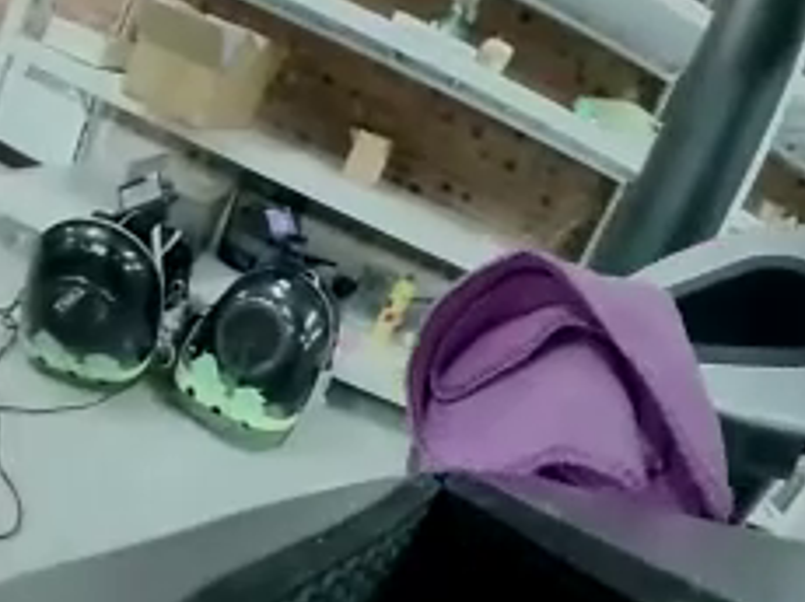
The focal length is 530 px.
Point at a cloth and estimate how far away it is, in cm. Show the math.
Position in the image: (547, 369)
Endpoints: (416, 351), (705, 401)
Size in the image = √((705 - 416)² + (401 - 351)²) = 293 px
Physical size ≈ 8.3 cm
Depth = focal length × physical size / size in the image = 530 × 8.3 / 293 = 15.0 cm
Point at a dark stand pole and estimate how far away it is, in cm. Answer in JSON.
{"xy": [719, 120], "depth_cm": 23.1}
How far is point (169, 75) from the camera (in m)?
1.104
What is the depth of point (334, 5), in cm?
118.5
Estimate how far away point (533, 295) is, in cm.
14.8
